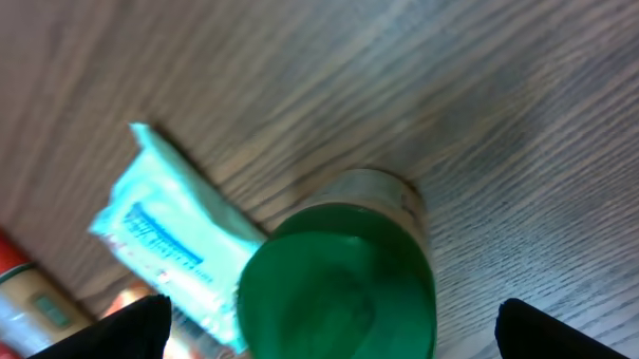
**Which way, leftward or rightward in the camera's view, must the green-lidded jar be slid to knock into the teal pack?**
leftward

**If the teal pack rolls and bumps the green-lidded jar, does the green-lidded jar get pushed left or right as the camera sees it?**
right

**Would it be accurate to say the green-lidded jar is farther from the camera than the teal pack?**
no

